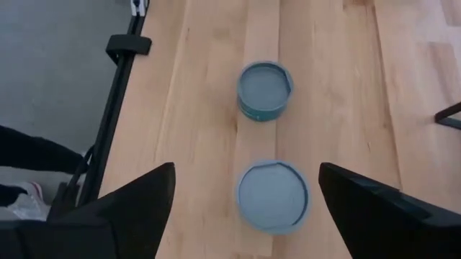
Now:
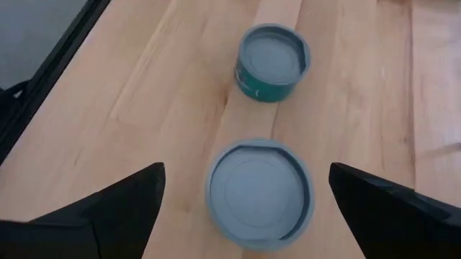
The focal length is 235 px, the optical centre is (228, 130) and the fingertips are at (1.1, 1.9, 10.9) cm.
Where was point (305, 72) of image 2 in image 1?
[291, 93]
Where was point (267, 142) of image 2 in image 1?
[272, 160]
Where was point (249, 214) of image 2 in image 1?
[268, 211]
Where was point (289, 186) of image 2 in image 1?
[292, 188]
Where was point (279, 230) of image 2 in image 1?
[290, 218]
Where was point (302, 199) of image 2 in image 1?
[303, 195]
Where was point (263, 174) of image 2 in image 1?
[273, 182]
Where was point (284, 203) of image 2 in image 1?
[291, 200]
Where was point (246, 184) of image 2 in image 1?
[263, 191]
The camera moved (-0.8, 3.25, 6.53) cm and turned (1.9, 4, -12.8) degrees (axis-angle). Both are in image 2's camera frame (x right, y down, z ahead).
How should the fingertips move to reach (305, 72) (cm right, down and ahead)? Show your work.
Same point in image 1: (291, 93)
Lens distortion: small
With the camera's turn undone = (291, 93) rotated by (-1.9, -4, 12.8) degrees = (279, 114)
Disparity in y = 114 - 72 = 42 px
Pixels from centre = 114 - 130 = -16 px
Depth = (focal length · move down - pixels from centre · move ahead) / disparity = (235 · 3.25 - (-16) · 6.53) / 42 = (763.75 - (-104.48)) / 42 = 868.23 / 42 = 20.7 cm
Right of the camera = (x - centre x) · depth / focal length = (305 - 228) · 20.7 / 235 = 6.8 cm
Down from the camera = (y - centre y) · depth / focal length = (72 - 130) · 20.7 / 235 = -5.1 cm
From the fingertips = (right, down, depth) - fingertips = (6.8, -5.1, 20.7) - (1.1, 1.9, 10.9) = (5.7, -7.0, 9.8) cm
If I closed now, would that point be between the fingertips? no
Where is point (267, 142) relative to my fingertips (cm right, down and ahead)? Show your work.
Same point in image 1: (272, 160)
Lens distortion: small
With the camera's turn undone = (272, 160) rotated by (-1.9, -4, 12.8) degrees = (247, 175)
Disparity in y = 175 - 142 = 33 px
Pixels from centre = 175 - 130 = 45 px
Depth = (focal length · move down - pixels from centre · move ahead) / disparity = (235 · 3.25 - 45 · 6.53) / 33 = (763.75 - 293.85) / 33 = 469.9 / 33 = 14.2 cm
Right of the camera = (x - centre x) · depth / focal length = (267 - 228) · 14.2 / 235 = 2.4 cm
Down from the camera = (y - centre y) · depth / focal length = (142 - 130) · 14.2 / 235 = 0.7 cm
From the fingertips = (right, down, depth) - fingertips = (2.4, 0.7, 14.2) - (1.1, 1.9, 10.9) = (1.3, -1.2, 3.3) cm
If I closed now, would that point be between the fingertips? no
